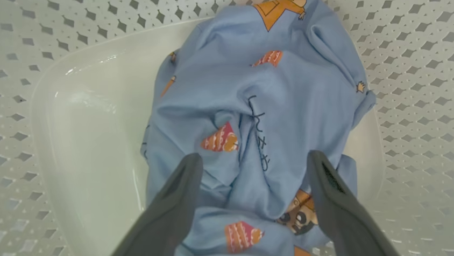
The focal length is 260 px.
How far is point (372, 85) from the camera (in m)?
0.196
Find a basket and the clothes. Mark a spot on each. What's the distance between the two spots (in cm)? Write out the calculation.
Basket: pixel (26, 6), depth ≈ 10.9 cm
Clothes: pixel (263, 102), depth ≈ 13.6 cm
Gap in the image plane ≈ 11.0 cm
Depth gap = 13.6 - 10.9 = 2.7 cm
Straight-line distance = sqrt(gap in the image plane^2 + depth gap^2) = sqrt(11.0^2 + 2.7^2) = 11.3 cm
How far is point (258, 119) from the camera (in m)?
0.132
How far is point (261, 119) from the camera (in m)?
0.133
